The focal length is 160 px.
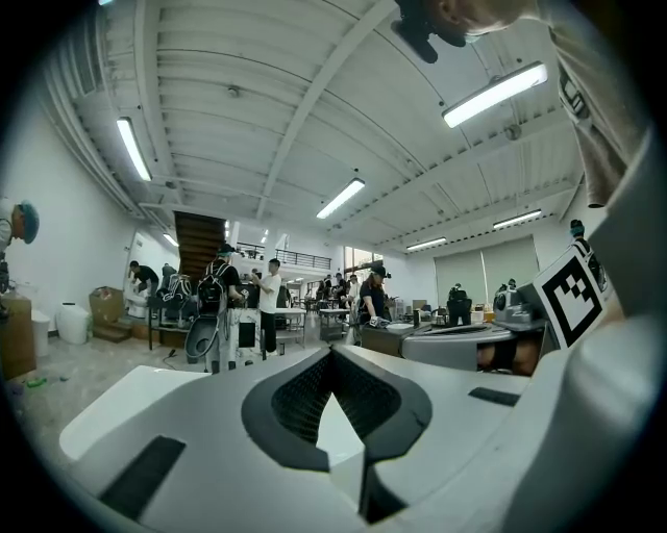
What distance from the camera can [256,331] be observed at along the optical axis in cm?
235.7

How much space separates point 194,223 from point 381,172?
4039 mm

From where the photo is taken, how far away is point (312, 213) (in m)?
3.360

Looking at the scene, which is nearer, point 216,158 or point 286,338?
point 216,158

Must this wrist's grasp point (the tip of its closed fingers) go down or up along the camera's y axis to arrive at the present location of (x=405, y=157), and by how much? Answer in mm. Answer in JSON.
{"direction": "up", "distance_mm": 1496}

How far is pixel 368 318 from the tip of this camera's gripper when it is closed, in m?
1.822

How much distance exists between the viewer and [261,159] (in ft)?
6.037

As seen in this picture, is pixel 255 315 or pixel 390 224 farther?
pixel 390 224

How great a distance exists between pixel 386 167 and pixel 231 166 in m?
2.263

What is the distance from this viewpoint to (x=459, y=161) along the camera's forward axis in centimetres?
150.1

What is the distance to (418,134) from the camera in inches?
54.45

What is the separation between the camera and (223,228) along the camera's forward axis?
130.29 inches

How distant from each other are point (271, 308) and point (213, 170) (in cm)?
246.9

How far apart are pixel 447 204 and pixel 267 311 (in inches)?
157.12

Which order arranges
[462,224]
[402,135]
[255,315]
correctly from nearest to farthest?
[402,135], [255,315], [462,224]

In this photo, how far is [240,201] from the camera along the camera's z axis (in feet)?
9.111

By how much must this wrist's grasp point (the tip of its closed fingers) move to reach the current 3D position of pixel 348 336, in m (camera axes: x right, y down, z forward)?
(0.210, 0.882, 1.809)

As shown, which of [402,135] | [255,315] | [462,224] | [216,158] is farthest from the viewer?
[462,224]

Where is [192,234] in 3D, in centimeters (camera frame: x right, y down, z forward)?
(-336.6, -72.8, 301.8)

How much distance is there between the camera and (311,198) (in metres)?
2.783

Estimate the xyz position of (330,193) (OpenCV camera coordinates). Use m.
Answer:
(-0.016, -1.274, 2.634)

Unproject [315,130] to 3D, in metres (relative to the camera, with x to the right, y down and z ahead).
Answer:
(-0.189, -1.540, 1.467)

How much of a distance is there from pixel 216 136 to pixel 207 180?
1.004 m

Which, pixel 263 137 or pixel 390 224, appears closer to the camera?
pixel 263 137

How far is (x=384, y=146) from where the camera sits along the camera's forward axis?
1.627 m

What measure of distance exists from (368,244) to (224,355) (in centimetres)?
445.7

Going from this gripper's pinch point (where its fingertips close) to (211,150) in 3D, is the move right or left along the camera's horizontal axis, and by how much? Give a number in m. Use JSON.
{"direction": "left", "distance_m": 1.632}
